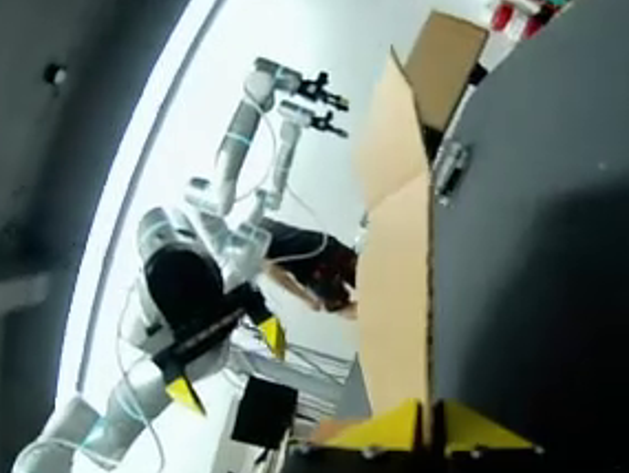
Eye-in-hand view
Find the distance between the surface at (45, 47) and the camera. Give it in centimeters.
264.3
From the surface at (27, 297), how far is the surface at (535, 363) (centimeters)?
386.8
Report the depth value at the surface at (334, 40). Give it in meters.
3.252
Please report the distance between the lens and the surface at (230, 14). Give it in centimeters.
330.3
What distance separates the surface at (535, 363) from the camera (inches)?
9.0
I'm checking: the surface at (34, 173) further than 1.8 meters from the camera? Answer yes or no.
Yes
